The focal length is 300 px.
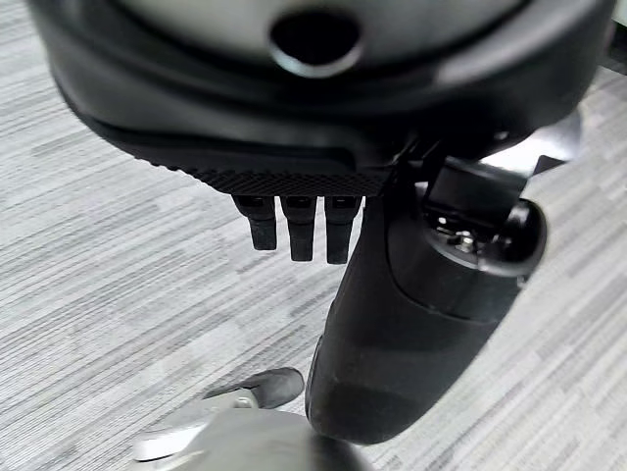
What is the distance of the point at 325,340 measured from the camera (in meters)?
0.113

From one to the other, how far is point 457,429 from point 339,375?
0.622 m

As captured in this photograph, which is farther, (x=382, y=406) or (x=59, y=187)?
(x=59, y=187)

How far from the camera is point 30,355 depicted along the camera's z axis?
1.607ft

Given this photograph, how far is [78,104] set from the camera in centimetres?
5.2

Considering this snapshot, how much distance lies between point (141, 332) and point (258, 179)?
22.63 inches

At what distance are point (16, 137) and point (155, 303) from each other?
0.428 meters

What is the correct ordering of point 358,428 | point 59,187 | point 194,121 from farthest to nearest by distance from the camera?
point 59,187 > point 358,428 > point 194,121

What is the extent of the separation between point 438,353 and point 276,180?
0.062m

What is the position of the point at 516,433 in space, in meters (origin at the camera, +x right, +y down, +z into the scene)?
(0.387, 0.381, 0.607)

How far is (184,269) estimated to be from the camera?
566 mm

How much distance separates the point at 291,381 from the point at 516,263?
54.3cm

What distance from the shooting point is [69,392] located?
489 millimetres

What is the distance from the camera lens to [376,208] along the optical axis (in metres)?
0.073

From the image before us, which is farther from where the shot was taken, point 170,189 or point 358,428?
point 170,189

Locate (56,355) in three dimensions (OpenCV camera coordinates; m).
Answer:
(-0.459, 0.183, 0.497)

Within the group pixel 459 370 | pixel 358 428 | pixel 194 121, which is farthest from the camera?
pixel 358 428

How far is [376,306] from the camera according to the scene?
79 mm

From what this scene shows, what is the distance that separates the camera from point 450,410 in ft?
1.928

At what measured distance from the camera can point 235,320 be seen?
56.0 cm

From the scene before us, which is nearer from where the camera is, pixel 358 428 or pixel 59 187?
pixel 358 428

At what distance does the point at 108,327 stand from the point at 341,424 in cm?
55.9

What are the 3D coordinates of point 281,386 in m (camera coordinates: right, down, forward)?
(-0.083, 0.247, 0.527)
